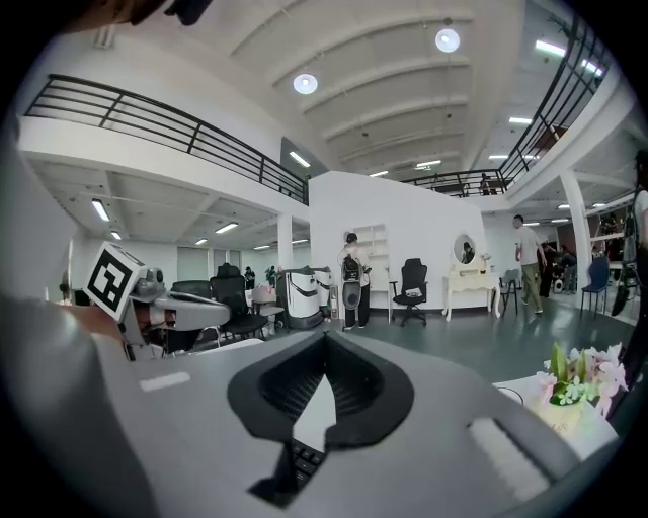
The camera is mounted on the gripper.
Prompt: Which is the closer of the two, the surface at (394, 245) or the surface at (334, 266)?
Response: surface at (394, 245)

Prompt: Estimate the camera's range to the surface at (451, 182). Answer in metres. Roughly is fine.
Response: 3.7

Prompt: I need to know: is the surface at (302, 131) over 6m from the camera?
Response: no

